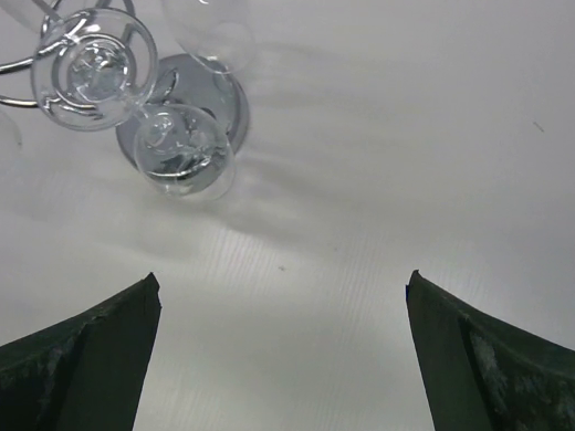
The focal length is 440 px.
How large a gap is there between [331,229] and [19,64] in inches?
11.07

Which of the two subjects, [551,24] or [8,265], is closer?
[551,24]

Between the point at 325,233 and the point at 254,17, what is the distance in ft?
0.873

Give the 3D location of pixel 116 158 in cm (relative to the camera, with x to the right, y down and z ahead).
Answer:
(-19.1, -6.3, 49.2)

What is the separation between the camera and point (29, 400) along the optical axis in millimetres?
78

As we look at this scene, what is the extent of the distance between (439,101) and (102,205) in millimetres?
375

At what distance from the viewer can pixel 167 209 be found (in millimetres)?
466

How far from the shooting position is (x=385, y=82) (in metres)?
0.452

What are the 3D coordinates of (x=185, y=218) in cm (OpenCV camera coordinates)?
(-10.7, 0.3, 45.9)

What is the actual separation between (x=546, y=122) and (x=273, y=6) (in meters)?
0.317

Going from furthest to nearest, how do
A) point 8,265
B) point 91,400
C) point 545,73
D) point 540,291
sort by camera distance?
point 8,265 → point 545,73 → point 540,291 → point 91,400

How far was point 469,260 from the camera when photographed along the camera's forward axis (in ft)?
1.296

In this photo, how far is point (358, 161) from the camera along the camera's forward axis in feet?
1.435

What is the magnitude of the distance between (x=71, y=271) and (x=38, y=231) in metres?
0.065

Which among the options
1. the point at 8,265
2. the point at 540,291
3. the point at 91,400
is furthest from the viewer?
the point at 8,265

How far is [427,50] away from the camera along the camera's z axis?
17.78 inches

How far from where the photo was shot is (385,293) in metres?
0.403

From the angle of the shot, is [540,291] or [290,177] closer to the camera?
[540,291]

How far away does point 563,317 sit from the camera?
36.9 centimetres

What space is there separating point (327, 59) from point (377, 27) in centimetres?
6.3

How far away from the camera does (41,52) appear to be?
0.240 m

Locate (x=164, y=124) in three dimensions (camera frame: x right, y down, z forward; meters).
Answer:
(-0.093, -0.069, 0.332)

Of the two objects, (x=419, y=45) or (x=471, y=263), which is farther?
(x=419, y=45)
